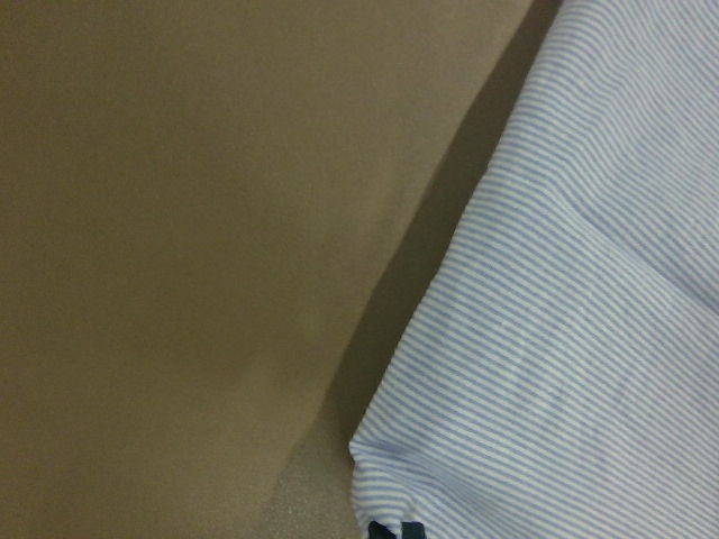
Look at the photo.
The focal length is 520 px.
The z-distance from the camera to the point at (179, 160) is 15 centimetres.
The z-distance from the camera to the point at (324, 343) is 17 centimetres.
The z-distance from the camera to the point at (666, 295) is 19 centimetres.
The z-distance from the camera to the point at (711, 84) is 19 centimetres.
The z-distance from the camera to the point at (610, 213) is 18 centimetres.
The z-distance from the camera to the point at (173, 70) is 15 centimetres.
